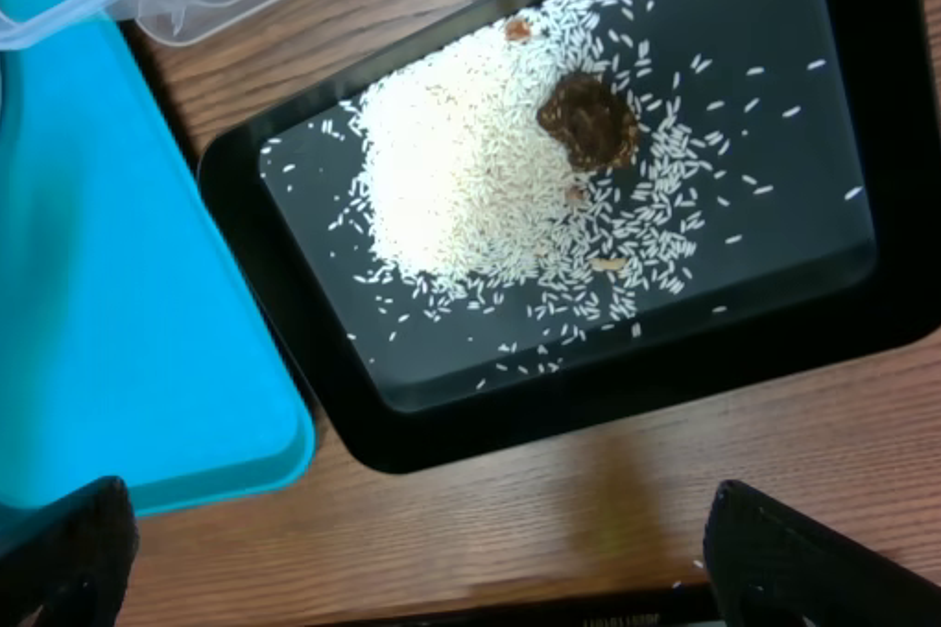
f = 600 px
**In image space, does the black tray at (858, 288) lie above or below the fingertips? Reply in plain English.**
In the camera image, the black tray at (858, 288) is above the fingertips.

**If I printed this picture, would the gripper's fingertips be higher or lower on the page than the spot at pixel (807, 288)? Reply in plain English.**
The gripper's fingertips are lower in the picture.

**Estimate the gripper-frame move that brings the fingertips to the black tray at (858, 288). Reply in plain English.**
Measured from the fingertips in the tool frame, the black tray at (858, 288) lies 196 millimeters right, 37 millimeters down and 172 millimeters forward.

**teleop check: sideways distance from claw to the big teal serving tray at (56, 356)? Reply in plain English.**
Compared with the fingertips, the big teal serving tray at (56, 356) sits off to the side by 224 millimeters left.

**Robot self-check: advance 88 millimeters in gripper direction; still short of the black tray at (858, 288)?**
Yep

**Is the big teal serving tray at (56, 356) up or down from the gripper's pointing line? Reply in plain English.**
In the gripper's frame, the vertical direction toward the big teal serving tray at (56, 356) is down.

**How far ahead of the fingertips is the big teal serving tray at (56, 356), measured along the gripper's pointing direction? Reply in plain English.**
The axial distance from the jaws to the big teal serving tray at (56, 356) is 244 millimeters.

